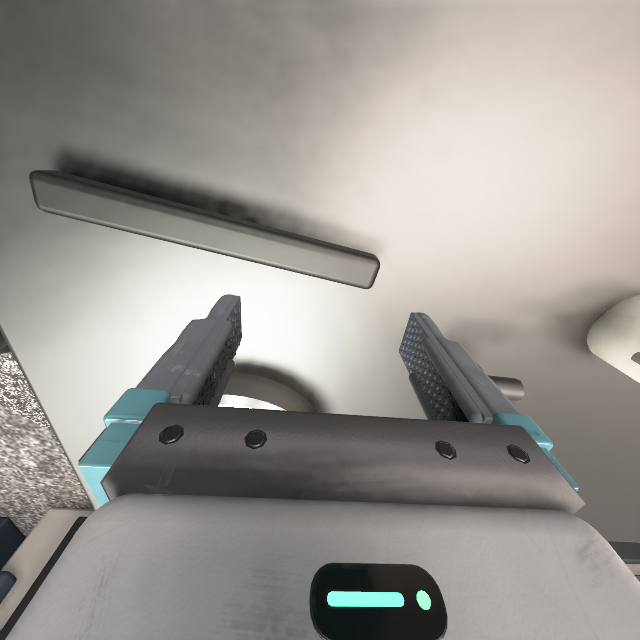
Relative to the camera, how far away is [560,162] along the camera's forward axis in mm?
249

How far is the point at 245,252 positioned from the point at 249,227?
0.077 ft

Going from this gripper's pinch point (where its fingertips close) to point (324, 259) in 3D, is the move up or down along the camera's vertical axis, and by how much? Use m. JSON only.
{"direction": "up", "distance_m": 0.062}

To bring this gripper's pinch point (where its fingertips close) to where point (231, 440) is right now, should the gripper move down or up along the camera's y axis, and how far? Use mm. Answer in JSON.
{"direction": "down", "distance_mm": 23}

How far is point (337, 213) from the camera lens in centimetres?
26.7

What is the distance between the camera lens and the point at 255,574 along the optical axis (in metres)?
0.038

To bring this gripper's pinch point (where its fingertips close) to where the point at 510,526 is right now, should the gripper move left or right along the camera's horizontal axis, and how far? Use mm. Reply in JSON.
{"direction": "right", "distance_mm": 32}

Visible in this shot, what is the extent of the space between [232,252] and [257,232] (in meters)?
0.032

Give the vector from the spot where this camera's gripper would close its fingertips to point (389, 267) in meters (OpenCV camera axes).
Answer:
(0.075, -0.062, 0.143)

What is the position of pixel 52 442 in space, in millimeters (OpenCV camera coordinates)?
(-1653, 757, 1635)

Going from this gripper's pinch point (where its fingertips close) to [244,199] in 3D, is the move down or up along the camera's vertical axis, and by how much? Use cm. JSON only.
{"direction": "up", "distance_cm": 12.1}

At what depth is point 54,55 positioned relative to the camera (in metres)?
0.206

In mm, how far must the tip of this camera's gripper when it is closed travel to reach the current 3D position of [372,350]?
213

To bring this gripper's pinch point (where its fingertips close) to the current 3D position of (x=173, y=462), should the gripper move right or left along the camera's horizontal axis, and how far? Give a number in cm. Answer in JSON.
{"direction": "left", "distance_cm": 3.1}

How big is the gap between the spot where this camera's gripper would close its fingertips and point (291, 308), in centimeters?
17.0

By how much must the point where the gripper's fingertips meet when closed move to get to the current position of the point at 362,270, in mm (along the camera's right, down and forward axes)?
(40, -53, 112)

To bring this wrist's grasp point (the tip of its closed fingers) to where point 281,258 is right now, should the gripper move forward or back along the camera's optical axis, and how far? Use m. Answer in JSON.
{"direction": "forward", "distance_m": 0.105}

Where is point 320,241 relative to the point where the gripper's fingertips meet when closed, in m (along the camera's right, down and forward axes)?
(-0.002, -0.082, 0.113)

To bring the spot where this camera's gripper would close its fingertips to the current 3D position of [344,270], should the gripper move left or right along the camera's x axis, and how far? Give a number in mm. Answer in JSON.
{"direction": "right", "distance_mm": 22}

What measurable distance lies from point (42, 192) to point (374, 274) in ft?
0.992
